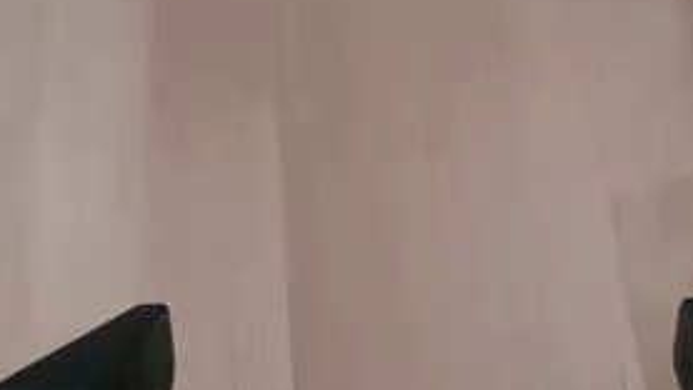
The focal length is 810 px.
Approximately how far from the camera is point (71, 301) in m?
0.276

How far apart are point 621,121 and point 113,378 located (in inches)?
7.07

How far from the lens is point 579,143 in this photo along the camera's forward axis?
22.9cm

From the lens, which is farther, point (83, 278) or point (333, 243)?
point (83, 278)

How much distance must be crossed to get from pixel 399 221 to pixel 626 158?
6.7 centimetres

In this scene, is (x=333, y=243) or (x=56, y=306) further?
(x=56, y=306)

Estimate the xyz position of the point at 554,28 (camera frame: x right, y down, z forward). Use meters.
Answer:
(0.062, -0.050, 0.243)

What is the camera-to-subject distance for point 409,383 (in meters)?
0.224

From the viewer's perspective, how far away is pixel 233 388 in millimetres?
243

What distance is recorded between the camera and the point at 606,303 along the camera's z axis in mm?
212

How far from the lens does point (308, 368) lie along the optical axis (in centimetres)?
23.6

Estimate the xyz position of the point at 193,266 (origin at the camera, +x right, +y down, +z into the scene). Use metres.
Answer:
(-0.049, 0.023, 0.263)

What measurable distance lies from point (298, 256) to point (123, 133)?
88mm

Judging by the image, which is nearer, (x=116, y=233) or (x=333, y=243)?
(x=333, y=243)

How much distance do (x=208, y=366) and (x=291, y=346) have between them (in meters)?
0.028

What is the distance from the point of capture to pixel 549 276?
22.0 cm

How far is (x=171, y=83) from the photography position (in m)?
0.291

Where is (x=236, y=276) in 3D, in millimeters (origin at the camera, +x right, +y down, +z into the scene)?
(-35, 26, 256)

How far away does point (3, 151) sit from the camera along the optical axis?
31.1 cm

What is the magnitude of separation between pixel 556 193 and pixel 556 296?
2.9 centimetres

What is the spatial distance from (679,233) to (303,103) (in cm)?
12.2
